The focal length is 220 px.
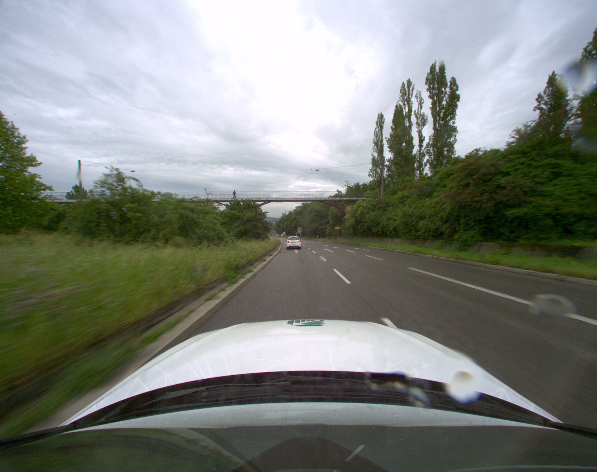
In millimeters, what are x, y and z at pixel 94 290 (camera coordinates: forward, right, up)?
(3212, -2991, -789)

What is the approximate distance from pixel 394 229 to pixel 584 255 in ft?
50.9

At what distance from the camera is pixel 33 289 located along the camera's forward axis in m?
2.90

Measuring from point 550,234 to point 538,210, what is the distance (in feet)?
3.85

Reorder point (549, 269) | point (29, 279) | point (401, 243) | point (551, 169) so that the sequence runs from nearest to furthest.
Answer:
point (29, 279) → point (549, 269) → point (551, 169) → point (401, 243)

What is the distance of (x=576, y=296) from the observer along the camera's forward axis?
201 inches

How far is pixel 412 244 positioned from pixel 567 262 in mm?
12217

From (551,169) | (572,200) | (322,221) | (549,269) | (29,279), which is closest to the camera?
(29,279)

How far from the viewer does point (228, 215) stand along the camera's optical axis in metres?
21.0

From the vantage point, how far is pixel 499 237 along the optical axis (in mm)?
12786

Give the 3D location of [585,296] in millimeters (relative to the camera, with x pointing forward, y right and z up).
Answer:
(5118, 6477, -1392)

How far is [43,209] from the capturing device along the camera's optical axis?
25.4 meters

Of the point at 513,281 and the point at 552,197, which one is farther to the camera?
the point at 552,197

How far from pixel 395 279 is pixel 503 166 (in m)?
9.71

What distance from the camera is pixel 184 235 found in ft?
36.8

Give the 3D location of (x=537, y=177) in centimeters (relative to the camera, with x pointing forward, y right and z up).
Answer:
(1056, 1110, 267)

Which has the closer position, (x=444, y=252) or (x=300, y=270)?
(x=300, y=270)

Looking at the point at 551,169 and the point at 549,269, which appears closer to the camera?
the point at 549,269

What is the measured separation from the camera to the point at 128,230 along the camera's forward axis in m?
9.90

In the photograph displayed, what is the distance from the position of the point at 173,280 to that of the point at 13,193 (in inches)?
1237

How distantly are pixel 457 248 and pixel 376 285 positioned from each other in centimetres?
1065

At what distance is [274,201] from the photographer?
4215 cm

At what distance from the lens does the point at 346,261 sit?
12.7m
